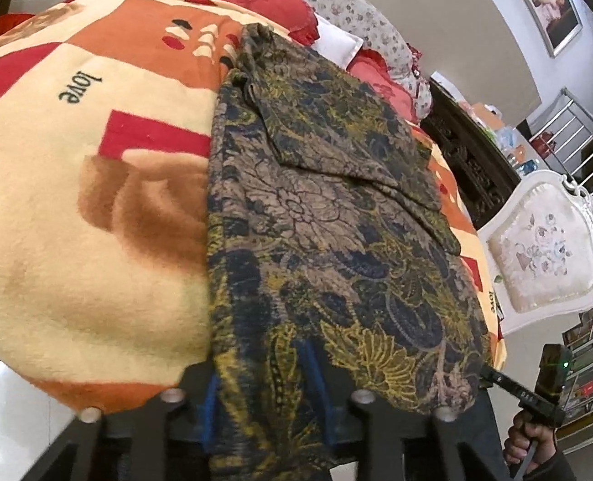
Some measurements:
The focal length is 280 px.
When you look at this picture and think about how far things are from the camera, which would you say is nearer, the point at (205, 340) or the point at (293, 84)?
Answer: The point at (205, 340).
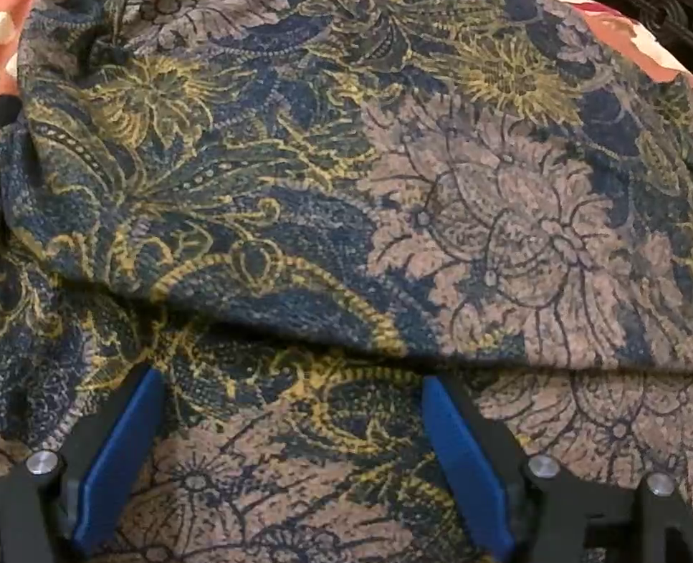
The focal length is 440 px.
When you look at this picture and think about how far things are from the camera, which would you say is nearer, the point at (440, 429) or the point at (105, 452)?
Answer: The point at (105, 452).
